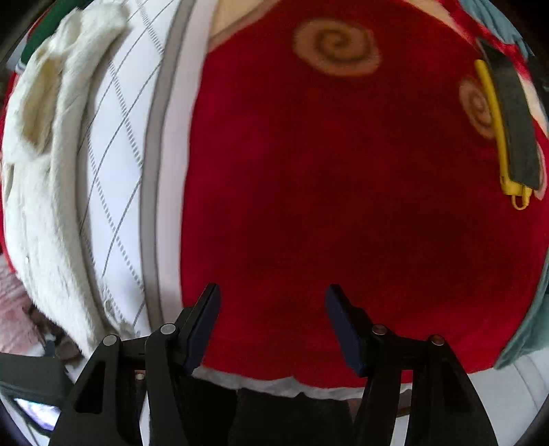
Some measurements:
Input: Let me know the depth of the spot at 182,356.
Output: 5.6 cm
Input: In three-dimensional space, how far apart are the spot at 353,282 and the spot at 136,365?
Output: 13.6 cm
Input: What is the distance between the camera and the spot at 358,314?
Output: 8.1 cm
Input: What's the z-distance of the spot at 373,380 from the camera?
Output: 4.3 cm
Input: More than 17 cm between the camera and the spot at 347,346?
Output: no
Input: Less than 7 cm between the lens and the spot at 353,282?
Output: no
